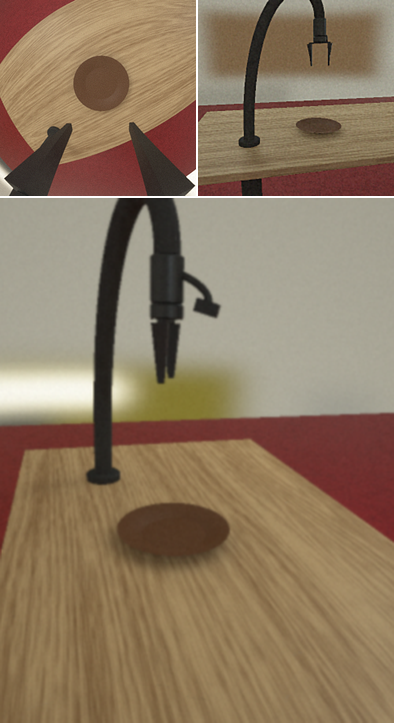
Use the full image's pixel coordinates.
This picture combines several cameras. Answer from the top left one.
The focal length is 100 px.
How far is the plate near (101,83) from where the picture was taken?
=> 42.7 centimeters
The point at (59,120) is how far from the camera?
=> 48.6 centimeters
Checking: how far is the point at (130,90) from my camera right now?
=> 43.1 centimeters
Camera distance of the point at (134,78)?
=> 41.9 centimeters
Depth of the point at (104,185) from the viewer?
=> 195.0 centimeters
How far off is the point at (156,127) from whoever took this picture?
=> 147.3 centimeters
What is the distance between the camera and the point at (52,87)?
=> 44.6 centimeters
At what distance from the camera does the point at (184,46) appear?
=> 35.4 centimeters
